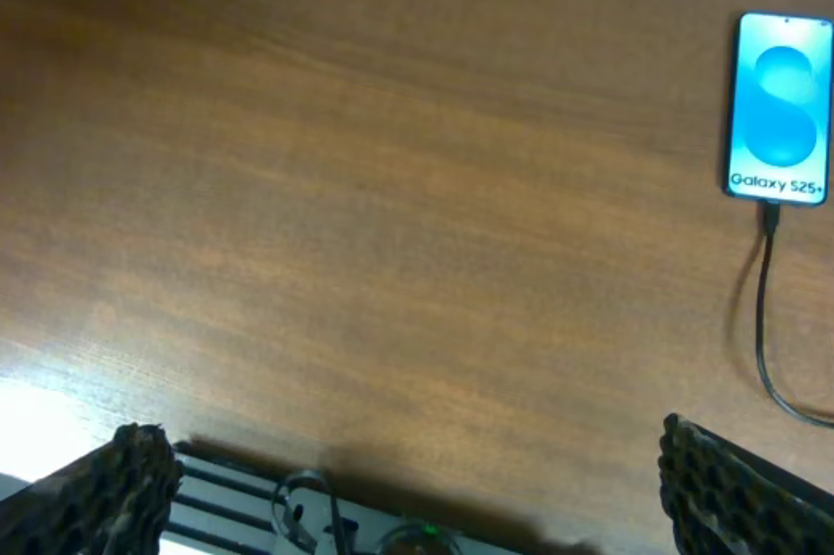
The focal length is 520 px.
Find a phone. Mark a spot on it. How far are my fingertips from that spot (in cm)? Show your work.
Where the fingertips would meet: pixel (417, 452), depth: about 9.5 cm
Phone: pixel (783, 74), depth: about 41.2 cm
Forward = object depth - fingertip depth = 41.2 - 9.5 = 31.7 cm
Right of the fingertips: about 29.1 cm
Down from the fingertips: about -19.0 cm
Straight-line distance = sqrt(forward^2 + right^2 + down^2) = sqrt(31.7^2 + 29.1^2 + (-19.0)^2) = 47.0 cm
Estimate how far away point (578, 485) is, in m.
0.381
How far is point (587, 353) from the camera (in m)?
0.394
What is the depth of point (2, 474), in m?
0.395
